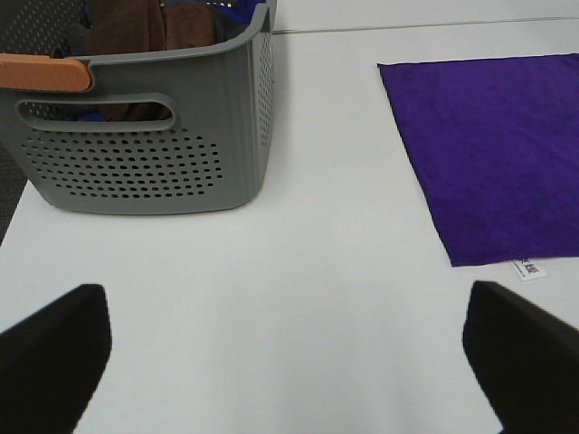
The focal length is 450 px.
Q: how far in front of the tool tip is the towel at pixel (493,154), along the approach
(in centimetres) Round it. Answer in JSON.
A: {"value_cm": 38}
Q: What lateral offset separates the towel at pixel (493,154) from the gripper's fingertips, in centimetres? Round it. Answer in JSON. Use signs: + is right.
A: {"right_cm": 23}
